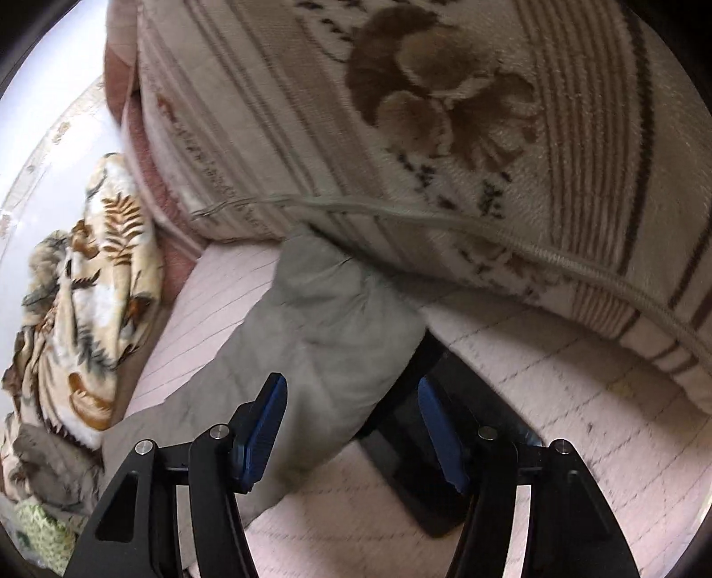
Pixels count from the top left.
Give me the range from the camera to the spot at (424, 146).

8.3 centimeters

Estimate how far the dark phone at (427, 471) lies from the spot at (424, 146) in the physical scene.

15.6 centimeters

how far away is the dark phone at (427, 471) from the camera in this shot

12.8 centimeters

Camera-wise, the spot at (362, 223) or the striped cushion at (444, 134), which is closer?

the striped cushion at (444, 134)

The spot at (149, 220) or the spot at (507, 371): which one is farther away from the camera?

the spot at (149, 220)

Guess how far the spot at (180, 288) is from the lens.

45.3 centimeters

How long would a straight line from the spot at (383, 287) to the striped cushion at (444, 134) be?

11.5 centimeters

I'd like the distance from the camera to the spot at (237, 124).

14.4 centimeters

